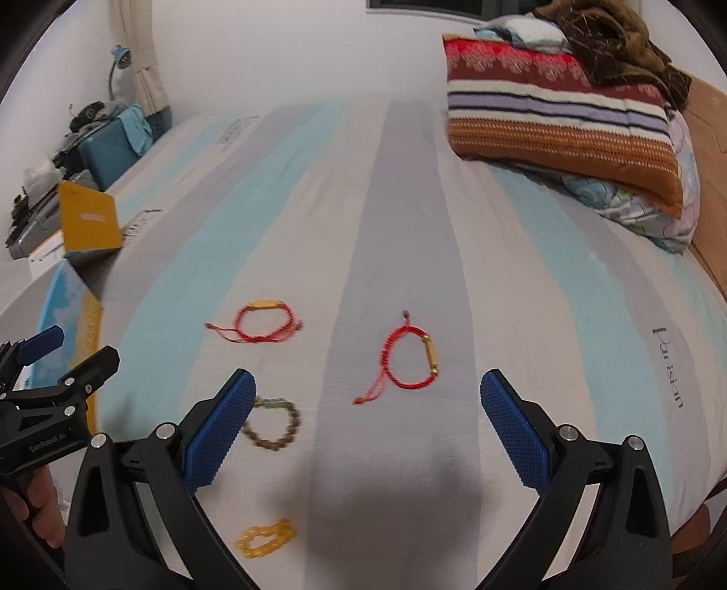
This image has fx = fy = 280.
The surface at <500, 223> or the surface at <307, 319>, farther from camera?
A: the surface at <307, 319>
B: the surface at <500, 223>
B: the surface at <500, 223>
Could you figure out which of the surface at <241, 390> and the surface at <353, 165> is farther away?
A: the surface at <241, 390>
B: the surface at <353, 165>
B: the surface at <353, 165>
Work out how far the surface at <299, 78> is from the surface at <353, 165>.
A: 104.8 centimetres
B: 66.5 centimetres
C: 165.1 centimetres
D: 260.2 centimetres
B: 66.5 centimetres
